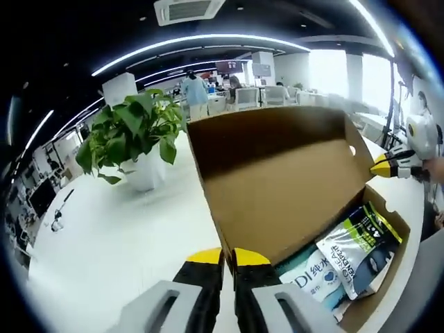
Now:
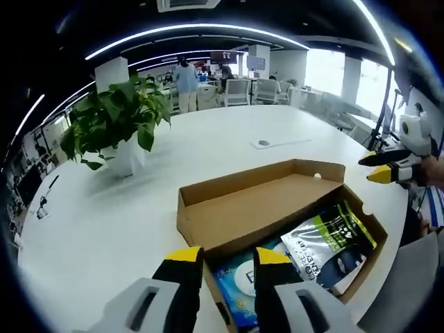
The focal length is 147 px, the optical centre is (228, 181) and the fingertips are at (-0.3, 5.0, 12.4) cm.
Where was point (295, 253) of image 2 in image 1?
[331, 258]
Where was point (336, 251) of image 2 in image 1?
[367, 251]
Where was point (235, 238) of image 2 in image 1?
[278, 251]
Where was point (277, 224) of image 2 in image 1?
[314, 233]
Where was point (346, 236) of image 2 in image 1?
[374, 235]
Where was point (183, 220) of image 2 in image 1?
[217, 230]
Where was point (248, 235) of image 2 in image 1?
[288, 247]
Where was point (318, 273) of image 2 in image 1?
[354, 275]
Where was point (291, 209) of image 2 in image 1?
[325, 215]
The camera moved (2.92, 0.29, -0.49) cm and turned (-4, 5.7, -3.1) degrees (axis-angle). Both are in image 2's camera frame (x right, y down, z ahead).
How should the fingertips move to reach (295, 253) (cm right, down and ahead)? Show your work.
Same point in image 1: (331, 258)
Lens distortion: too large to triangulate
Depth by eye ≈ 17.3 cm
Right of the camera ≈ 9.4 cm
Down from the camera ≈ 10.2 cm
From the fingertips = (right, down, depth) - fingertips = (9.4, 10.2, 17.3) - (-0.3, 5.0, 12.4) = (9.7, 5.2, 4.9) cm
Between the fingers? no
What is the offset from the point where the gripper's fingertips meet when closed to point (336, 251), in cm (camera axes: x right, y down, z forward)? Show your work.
Same point in image 1: (367, 251)
Lens distortion: too large to triangulate
Depth by eye ≈ 15.5 cm
Right of the camera ≈ 16.0 cm
Down from the camera ≈ 10.5 cm
From the fingertips = (right, down, depth) - fingertips = (16.0, 10.5, 15.5) - (-0.3, 5.0, 12.4) = (16.3, 5.5, 3.1) cm
Between the fingers? no
